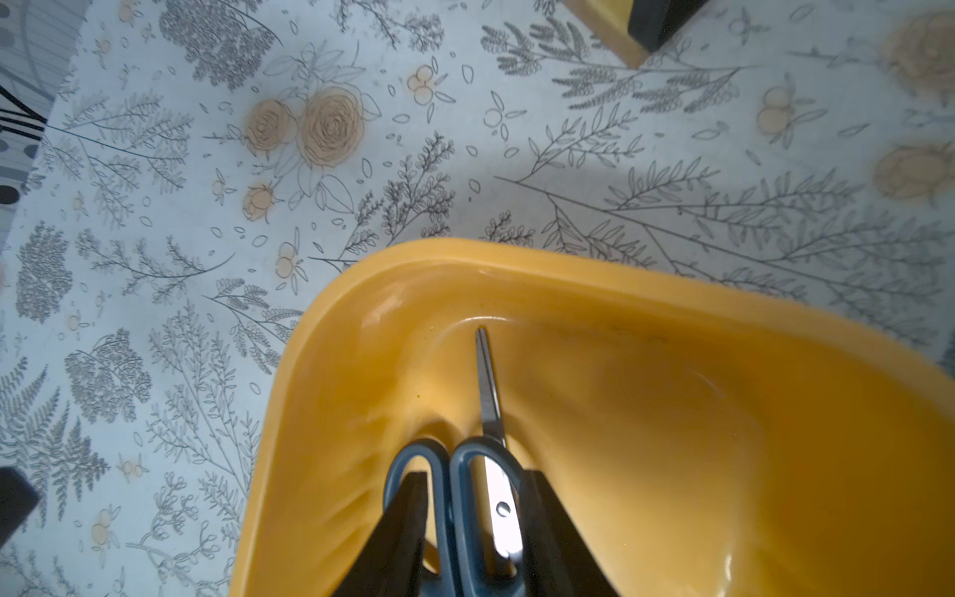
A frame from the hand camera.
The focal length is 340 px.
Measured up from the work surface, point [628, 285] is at 7cm.
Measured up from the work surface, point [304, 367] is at 6cm.
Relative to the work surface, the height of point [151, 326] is 0cm.
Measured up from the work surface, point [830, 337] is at 7cm.
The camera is 14cm above the work surface.
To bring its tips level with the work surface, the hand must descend 5cm.
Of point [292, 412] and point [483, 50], point [483, 50] is lower.
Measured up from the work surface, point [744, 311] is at 7cm.
